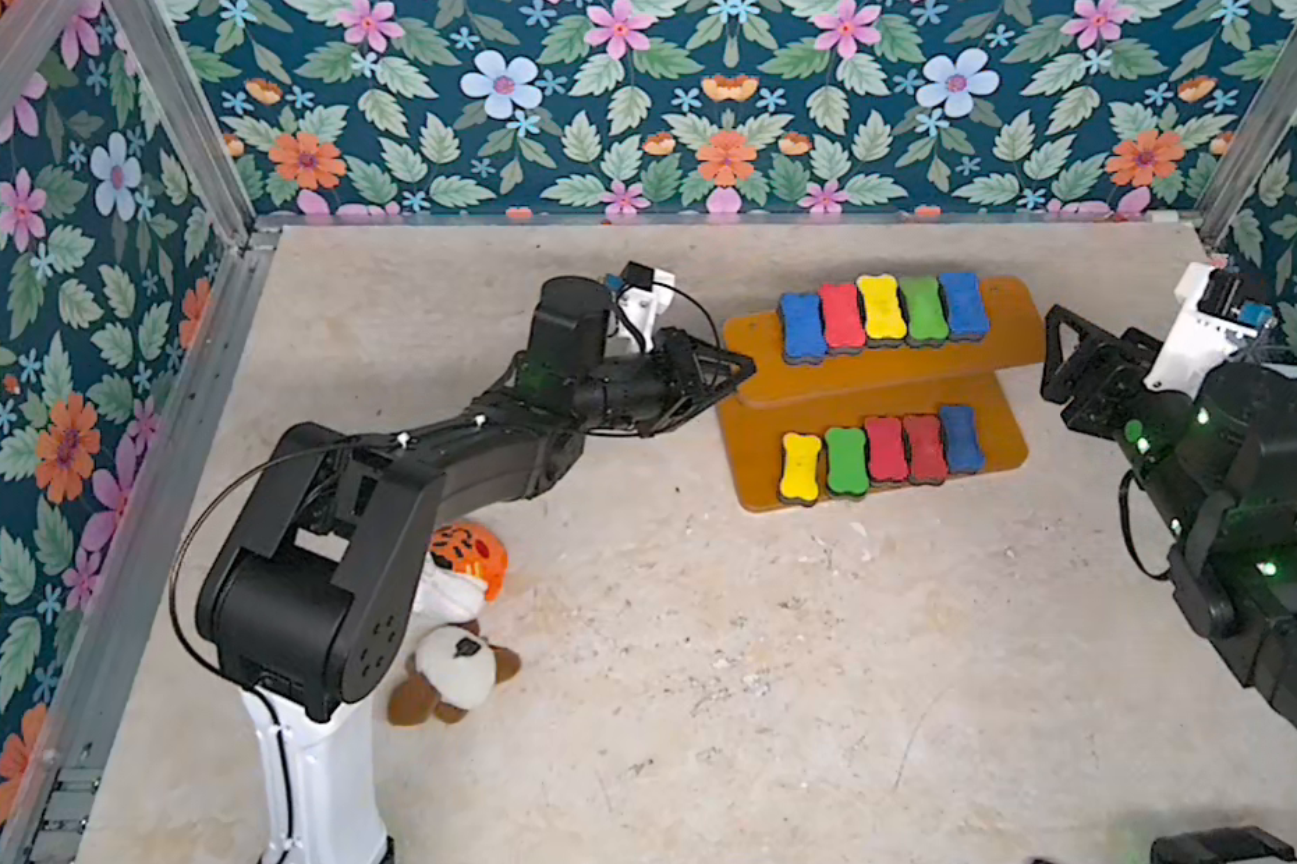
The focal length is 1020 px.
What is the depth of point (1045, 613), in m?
0.921
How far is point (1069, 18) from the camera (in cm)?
106.2
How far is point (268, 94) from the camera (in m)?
1.135
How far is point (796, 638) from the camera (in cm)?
90.8
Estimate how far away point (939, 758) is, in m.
0.843
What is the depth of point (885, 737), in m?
0.852
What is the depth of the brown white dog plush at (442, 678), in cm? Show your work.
True size ≈ 9.9 cm
Edges: (399, 722), (486, 634)
Size in the image = √((486 - 399)² + (722 - 634)²) = 124 px
Distance from the camera = focal length · true size / size in the image = 1020 · 9.9 / 124 = 81.4 cm
